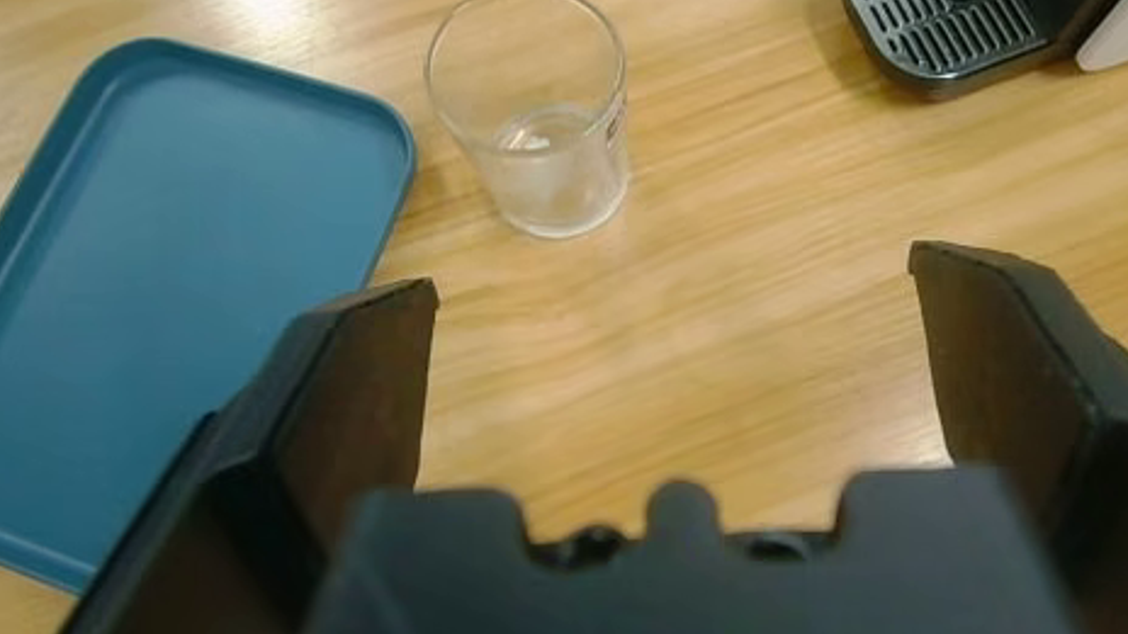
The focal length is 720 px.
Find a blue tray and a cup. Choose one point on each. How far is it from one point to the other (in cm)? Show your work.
Blue tray: pixel (205, 193), depth ≈ 33.6 cm
Cup: pixel (526, 64), depth ≈ 32.7 cm
Difference across the image ≈ 16.2 cm
Depth difference = 33.6 - 32.7 = 0.9 cm
Straight-line distance = √(difference across the image² + depth difference²) = √(16.2² + 0.9²) = 16.2 cm
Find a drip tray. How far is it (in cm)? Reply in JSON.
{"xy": [934, 8], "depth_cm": 33.4}
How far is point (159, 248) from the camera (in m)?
0.329
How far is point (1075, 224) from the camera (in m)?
0.333
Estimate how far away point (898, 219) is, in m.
0.334
